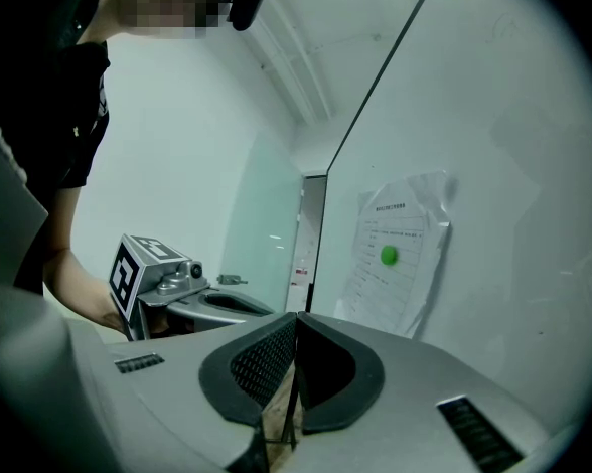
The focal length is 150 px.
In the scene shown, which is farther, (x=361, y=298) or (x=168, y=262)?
(x=361, y=298)

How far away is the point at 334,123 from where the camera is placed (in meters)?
2.058

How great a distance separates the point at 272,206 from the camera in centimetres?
153.3

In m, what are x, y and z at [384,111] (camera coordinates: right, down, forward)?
(0.196, -0.281, 0.251)

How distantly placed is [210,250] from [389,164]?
120.1cm

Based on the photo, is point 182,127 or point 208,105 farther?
point 208,105

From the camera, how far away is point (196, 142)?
3.142 ft

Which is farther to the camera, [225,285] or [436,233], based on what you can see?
[225,285]

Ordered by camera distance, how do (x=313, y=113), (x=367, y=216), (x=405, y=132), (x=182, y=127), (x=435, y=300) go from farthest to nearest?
(x=313, y=113) → (x=182, y=127) → (x=367, y=216) → (x=405, y=132) → (x=435, y=300)

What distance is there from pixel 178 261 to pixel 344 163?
1.802 ft

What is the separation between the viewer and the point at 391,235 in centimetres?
21.1

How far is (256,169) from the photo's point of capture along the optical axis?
1378 millimetres

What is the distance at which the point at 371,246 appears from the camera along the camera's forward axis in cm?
26.5

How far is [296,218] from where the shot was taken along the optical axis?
1.831 meters

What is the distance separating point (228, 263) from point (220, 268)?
0.067m

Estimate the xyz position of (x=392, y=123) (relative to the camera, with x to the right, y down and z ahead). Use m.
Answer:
(0.187, -0.221, 0.224)

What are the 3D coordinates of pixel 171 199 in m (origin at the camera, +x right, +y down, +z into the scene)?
(-0.843, -0.245, 0.851)

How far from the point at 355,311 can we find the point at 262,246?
1223 millimetres

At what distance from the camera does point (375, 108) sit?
11.51 inches

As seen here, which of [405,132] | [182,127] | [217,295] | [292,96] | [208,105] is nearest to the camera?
[217,295]

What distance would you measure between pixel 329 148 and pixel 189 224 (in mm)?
1957

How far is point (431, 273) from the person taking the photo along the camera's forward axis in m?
0.128

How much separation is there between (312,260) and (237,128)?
7.020 feet
